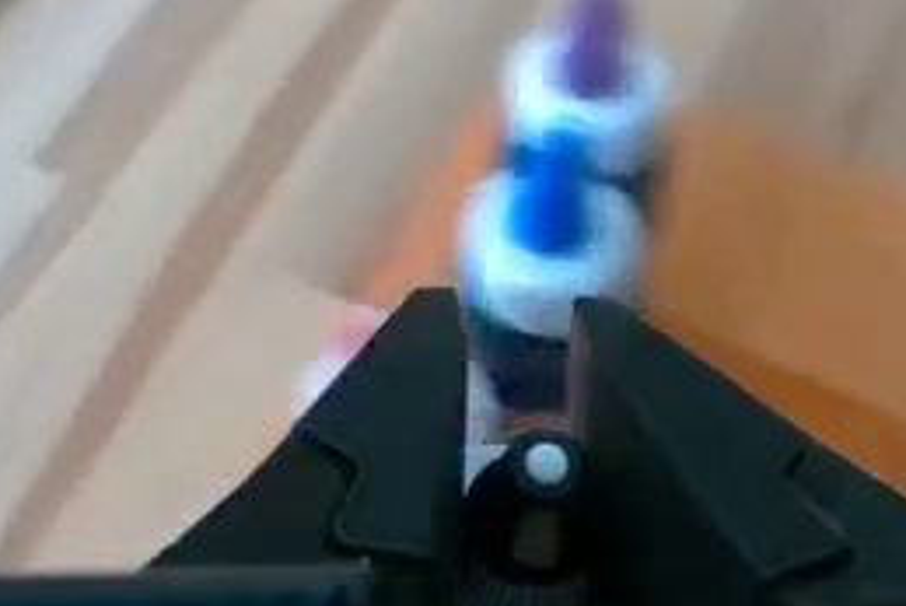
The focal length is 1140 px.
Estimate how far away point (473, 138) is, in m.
0.336
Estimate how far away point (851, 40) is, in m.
0.359
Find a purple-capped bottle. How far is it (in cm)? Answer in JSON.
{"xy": [582, 78], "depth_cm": 20.8}
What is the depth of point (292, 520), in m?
0.063
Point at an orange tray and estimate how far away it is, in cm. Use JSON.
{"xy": [869, 303], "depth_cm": 29.7}
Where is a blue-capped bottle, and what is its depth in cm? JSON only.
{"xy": [550, 222], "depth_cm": 18.2}
